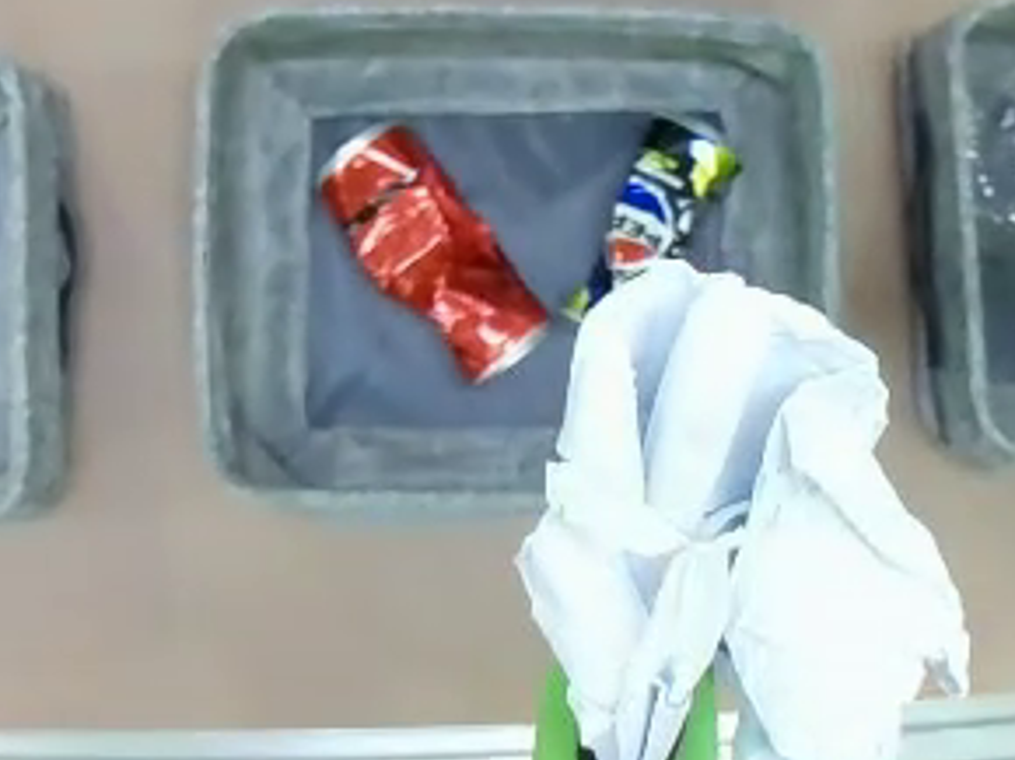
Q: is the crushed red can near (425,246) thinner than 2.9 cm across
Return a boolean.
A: false
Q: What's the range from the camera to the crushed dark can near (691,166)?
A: about 58.5 cm
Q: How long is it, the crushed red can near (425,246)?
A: about 12.8 cm
